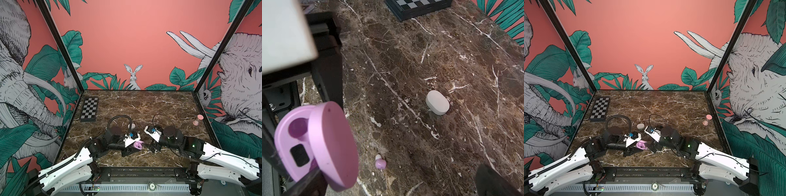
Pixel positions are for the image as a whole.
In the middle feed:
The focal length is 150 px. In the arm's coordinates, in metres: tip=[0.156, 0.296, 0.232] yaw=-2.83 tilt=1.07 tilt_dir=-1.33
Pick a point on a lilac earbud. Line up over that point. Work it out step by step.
Lilac earbud: pixel (380, 162)
Going straight down, the gripper lands at: (384, 188)
Gap right in the image ≈ -0.011 m
Gap up in the image ≈ 0.038 m
Image right, in the arm's axes = (cos(yaw), sin(yaw)) = (cos(-2.83), sin(-2.83)) = (-0.952, -0.307)
Image up, in the arm's axes = (-sin(yaw), cos(yaw)) = (0.307, -0.952)
Move = gap right * image right + gap up * image up = -0.011 * (-0.952, -0.307) + 0.038 * (0.307, -0.952) = (0.022, -0.033) m
New position = tip + move = (0.156, 0.296) + (0.022, -0.033) = (0.178, 0.263) m
Distance to move = sqrt(0.022^2 + (-0.033)^2) = 0.040 m
Lined up to begin with (within 0.02 m)? 0.040 >= 0.02, so no
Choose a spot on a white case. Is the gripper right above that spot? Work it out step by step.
White case: pixel (437, 102)
Going straight down, the gripper lands at: (384, 188)
Gap right in the image ≈ 0.114 m
Gap up in the image ≈ 0.159 m
Image right, in the arm's axes = (cos(yaw), sin(yaw)) = (cos(-2.83), sin(-2.83)) = (-0.952, -0.307)
Image up, in the arm's axes = (-sin(yaw), cos(yaw)) = (0.307, -0.952)
Move = gap right * image right + gap up * image up = 0.114 * (-0.952, -0.307) + 0.159 * (0.307, -0.952) = (-0.060, -0.186) m
New position = tip + move = (0.156, 0.296) + (-0.060, -0.186) = (0.096, 0.110) m
Distance to move = sqrt((-0.060)^2 + (-0.186)^2) = 0.195 m
Lined up (within 0.02 m)? 0.195 >= 0.02, so no
